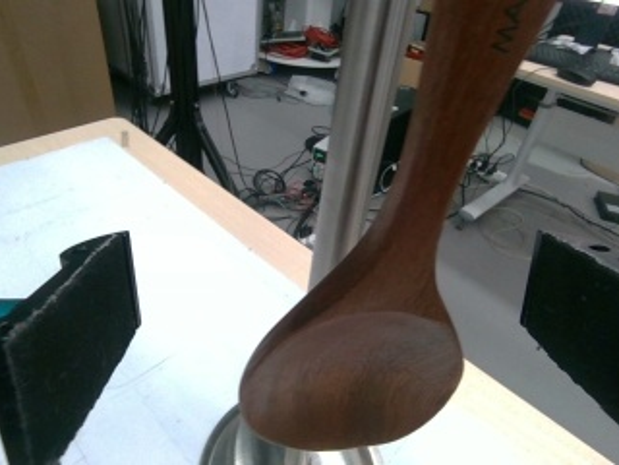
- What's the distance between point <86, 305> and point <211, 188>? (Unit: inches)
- approx 23.1in
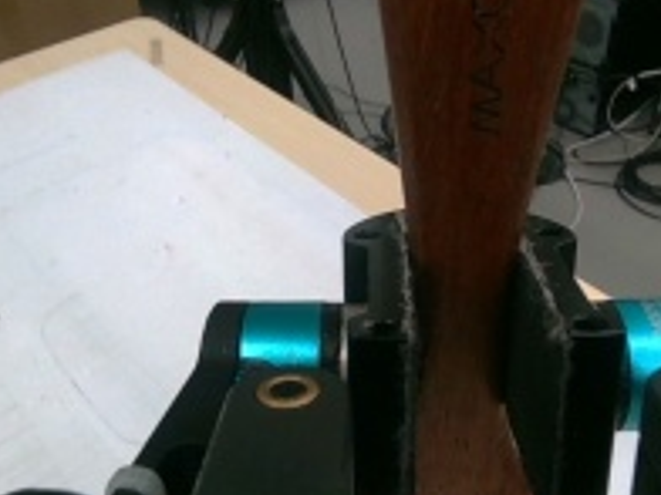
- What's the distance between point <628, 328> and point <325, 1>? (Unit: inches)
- approx 98.8in
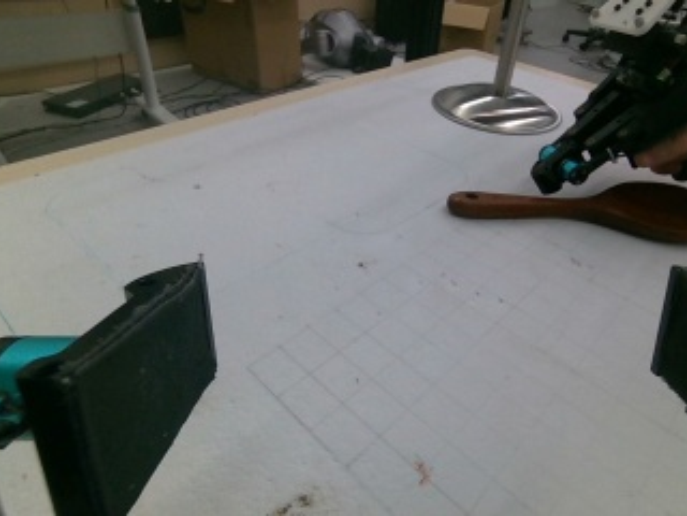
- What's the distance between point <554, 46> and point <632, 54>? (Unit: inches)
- approx 140.0in
